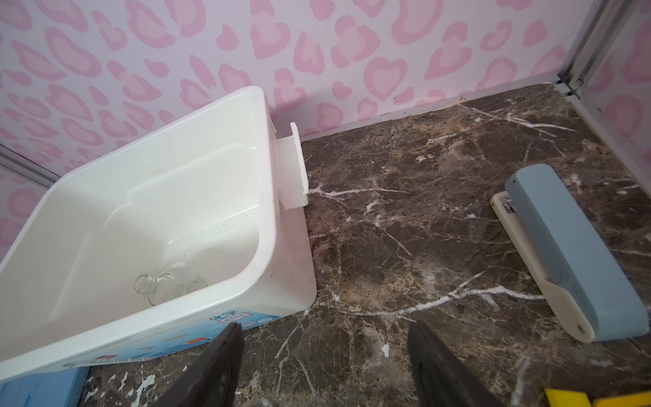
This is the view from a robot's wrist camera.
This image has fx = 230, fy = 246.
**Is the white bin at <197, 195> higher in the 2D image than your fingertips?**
yes

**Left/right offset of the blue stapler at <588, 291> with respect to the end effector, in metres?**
0.217 metres right

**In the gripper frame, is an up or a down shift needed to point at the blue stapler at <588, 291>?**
down

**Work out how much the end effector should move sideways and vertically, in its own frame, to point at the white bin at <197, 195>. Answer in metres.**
0.201 metres left, then 0.069 metres down

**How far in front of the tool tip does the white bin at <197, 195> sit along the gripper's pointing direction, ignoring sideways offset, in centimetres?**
28.0 centimetres

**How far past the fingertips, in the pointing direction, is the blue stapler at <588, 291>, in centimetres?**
7.1 centimetres

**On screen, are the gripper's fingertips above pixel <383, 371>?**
yes

